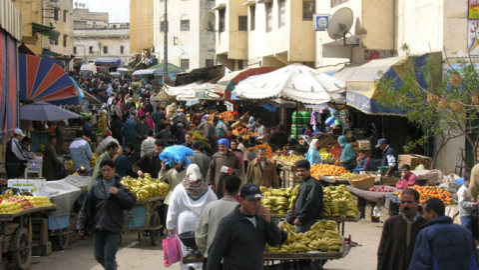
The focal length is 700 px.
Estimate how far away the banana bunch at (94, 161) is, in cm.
1618.8
